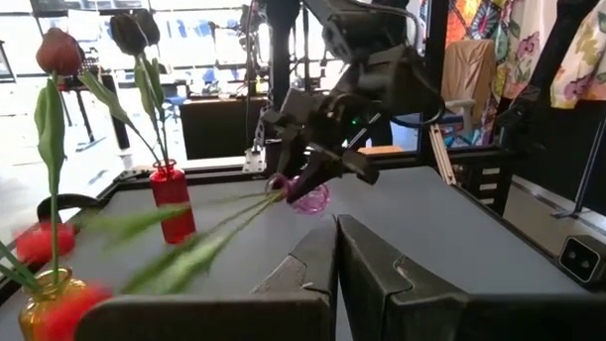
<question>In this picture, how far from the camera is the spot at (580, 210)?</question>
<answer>About 2118 mm.</answer>
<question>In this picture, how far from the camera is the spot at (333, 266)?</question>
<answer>About 71 mm.</answer>
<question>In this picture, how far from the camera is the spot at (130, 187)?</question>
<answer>About 725 mm.</answer>
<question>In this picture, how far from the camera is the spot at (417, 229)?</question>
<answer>About 522 mm.</answer>
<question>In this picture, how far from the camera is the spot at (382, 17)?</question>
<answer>About 415 mm.</answer>
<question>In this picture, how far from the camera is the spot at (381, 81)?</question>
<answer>About 371 mm.</answer>
